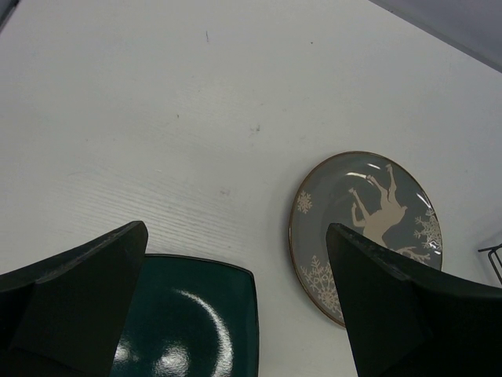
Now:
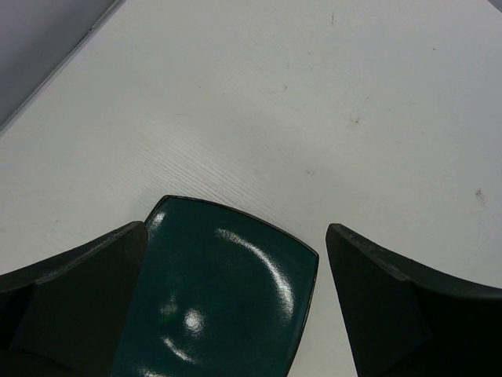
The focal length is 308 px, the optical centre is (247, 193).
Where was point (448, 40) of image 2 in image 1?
[322, 31]
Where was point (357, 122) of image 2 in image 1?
[258, 129]
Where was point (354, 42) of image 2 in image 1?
[235, 53]
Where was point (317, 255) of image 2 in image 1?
[251, 274]
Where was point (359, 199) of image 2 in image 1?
[280, 204]
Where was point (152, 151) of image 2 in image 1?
[52, 221]
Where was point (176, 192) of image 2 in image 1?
hidden
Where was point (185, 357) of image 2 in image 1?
out of view
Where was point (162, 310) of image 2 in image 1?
out of view
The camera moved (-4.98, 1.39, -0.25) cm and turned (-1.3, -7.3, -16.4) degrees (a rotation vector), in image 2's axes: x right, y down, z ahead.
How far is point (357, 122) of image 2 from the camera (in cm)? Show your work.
Match in image 1: (258, 129)
Lens distortion: small
With the camera's turn undone = (258, 129) rotated by (1.3, 7.3, 16.4) degrees = (316, 132)
Parallax in x = 316 - 357 = -41 px
Pixels from centre = 316 - 247 = 69 px
Depth = (focal length * move right - pixels from centre * move ahead) / parallax = (308 * (-4.98) - 69 * (-0.25)) / (-41) = (-1533.84 - (-17.25)) / (-41) = -1516.59 / (-41) = 37.0 cm
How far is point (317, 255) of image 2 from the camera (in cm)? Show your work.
Match in image 1: (251, 274)
Lens distortion: small
With the camera's turn undone = (251, 274) rotated by (1.3, 7.3, 16.4) degrees = (268, 270)
Parallax in x = 268 - 317 = -49 px
Pixels from centre = 268 - 247 = 21 px
Depth = (focal length * move right - pixels from centre * move ahead) / parallax = (308 * (-4.98) - 21 * (-0.25)) / (-49) = (-1533.84 - (-5.25)) / (-49) = -1528.59 / (-49) = 31.2 cm
